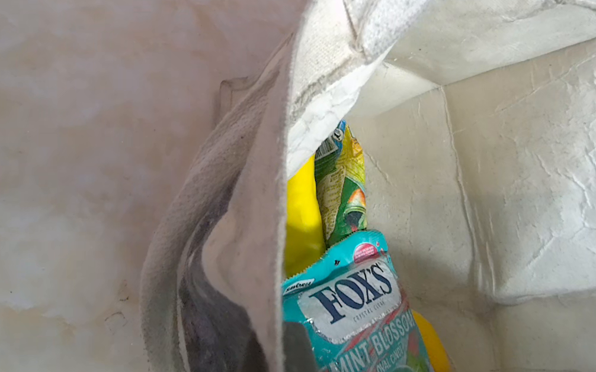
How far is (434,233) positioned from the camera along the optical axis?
34.5 centimetres

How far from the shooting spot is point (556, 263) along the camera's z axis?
30.1 cm

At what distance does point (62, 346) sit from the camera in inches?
11.03

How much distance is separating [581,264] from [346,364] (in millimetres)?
180

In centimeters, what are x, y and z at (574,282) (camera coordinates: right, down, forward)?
(18.7, 5.8, 29.6)

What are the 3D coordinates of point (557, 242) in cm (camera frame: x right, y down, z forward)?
(17.9, 3.4, 29.7)

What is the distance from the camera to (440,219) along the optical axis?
0.34 m

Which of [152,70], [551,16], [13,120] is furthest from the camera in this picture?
[152,70]

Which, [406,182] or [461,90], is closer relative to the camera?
[461,90]

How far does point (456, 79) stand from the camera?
32.1 cm

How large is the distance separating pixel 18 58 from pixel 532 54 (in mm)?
394

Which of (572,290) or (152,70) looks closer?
(572,290)

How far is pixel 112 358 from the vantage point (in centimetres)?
29.4

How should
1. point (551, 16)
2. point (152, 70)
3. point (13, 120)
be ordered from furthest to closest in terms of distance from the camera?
point (152, 70)
point (13, 120)
point (551, 16)

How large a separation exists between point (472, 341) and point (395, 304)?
8.1cm

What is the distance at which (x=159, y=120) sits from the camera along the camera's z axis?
355mm

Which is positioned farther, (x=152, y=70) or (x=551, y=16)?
(x=152, y=70)

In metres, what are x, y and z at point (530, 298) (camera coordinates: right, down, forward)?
(0.167, 0.073, 0.315)

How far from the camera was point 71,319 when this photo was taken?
0.29m

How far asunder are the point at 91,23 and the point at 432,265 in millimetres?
362

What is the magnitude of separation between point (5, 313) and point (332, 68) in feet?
0.91

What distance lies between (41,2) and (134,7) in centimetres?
8.1

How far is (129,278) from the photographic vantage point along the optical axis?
311 mm
